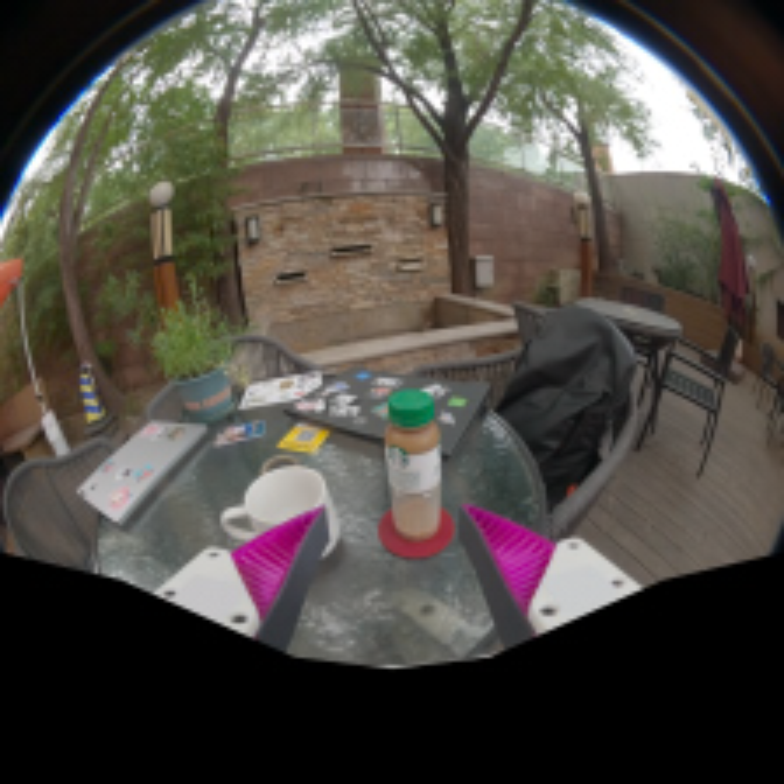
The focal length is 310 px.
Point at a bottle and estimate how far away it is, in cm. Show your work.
Location: (411, 442)
Endpoints: (386, 465), (439, 465)
Span in pixels = 439 − 386 = 53 px
Actual span ≈ 4.8 cm
Depth = focal length × actual span ÷ span in pixels = 310 × 4.8 ÷ 53 = 28.1 cm
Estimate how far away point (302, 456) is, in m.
0.48
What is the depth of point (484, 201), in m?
4.27
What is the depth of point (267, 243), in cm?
308.6
